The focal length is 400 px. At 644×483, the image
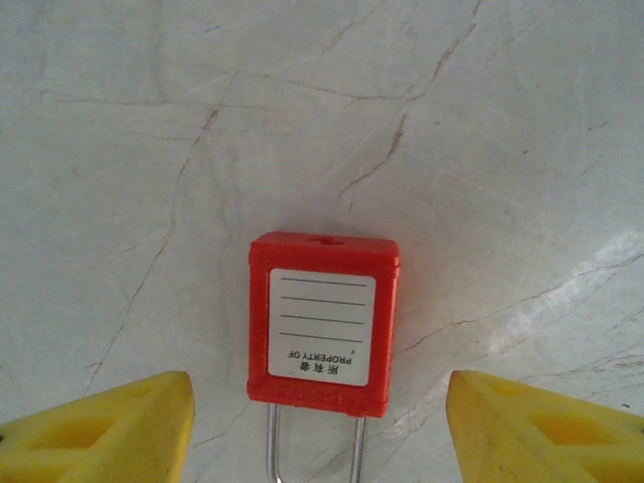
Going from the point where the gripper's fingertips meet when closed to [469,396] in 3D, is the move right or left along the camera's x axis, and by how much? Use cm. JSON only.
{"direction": "right", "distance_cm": 3.1}

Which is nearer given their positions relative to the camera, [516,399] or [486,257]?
[516,399]

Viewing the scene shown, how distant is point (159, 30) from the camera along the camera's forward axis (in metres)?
0.114

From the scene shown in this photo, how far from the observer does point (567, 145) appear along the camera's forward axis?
10.3cm

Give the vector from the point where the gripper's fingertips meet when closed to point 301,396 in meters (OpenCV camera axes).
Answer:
(-0.005, 0.006, 0.014)

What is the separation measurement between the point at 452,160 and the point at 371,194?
0.024 m

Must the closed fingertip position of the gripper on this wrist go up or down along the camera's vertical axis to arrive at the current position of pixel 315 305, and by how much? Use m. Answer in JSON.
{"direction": "up", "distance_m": 0.019}

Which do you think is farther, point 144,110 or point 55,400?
point 55,400

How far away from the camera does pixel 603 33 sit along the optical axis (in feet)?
0.319

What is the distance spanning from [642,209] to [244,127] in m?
0.111

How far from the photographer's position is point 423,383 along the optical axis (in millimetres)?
121

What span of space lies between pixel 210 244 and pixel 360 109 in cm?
6.1

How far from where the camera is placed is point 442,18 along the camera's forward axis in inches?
4.03

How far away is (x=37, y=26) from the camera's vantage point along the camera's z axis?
120mm

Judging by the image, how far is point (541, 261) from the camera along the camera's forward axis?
0.358 feet

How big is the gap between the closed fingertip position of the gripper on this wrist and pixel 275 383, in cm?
1.9

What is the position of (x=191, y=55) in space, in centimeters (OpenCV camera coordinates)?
(-3.6, -5.4, 11.4)

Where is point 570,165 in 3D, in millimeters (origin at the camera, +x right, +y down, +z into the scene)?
(67, -20, 104)

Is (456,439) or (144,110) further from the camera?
(144,110)

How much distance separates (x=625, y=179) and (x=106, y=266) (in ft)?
0.511

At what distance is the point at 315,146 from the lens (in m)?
0.113

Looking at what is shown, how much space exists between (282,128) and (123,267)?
0.230ft

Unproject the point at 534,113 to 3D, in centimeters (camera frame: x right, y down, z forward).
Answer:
(5.7, -3.4, 10.3)

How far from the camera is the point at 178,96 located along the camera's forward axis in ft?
0.384

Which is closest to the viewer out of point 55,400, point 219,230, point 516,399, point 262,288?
point 516,399

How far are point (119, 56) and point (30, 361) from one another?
0.113 m

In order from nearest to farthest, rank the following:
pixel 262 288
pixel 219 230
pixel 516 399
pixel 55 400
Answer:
pixel 516 399
pixel 262 288
pixel 219 230
pixel 55 400
